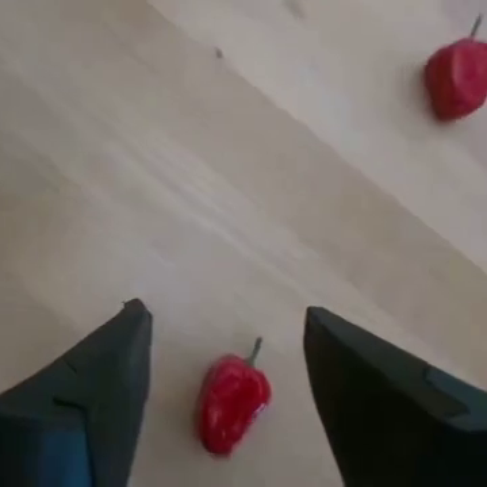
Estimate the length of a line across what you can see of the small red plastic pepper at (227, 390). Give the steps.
Actual size ≈ 2.3 cm
Opposite edges: (207, 374), (257, 413)
Size in pixels = √((257 - 207)² + (413 - 374)²) = 63 px
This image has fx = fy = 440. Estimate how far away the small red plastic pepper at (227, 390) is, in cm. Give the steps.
Distance from the camera = focal length × actual size / size in pixels = 440 × 2.3 / 63 = 16.1 cm
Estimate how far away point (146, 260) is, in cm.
18.8
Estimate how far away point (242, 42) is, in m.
0.215
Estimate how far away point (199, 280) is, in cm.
19.0
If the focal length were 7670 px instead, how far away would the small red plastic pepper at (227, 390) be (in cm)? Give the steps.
Distance from the camera = focal length × actual size / size in pixels = 7670 × 2.3 / 63 = 280.0 cm
